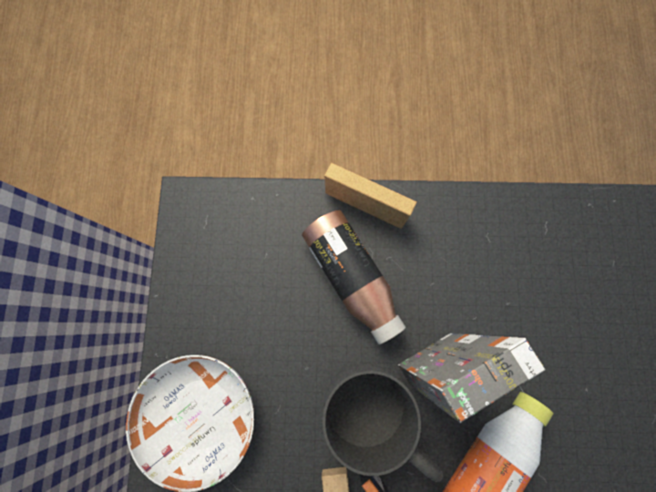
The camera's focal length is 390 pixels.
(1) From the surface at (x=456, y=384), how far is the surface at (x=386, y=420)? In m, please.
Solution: 0.163 m
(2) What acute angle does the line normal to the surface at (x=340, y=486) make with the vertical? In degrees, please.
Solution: 0°
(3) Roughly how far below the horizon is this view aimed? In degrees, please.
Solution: 79°
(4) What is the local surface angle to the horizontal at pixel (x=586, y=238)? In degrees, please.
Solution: 0°
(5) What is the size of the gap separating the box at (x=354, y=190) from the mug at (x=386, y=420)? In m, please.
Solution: 0.140 m
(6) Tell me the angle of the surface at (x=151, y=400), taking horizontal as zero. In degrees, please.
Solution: 39°
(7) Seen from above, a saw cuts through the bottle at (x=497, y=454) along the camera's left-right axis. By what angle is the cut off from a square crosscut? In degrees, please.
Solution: 40°
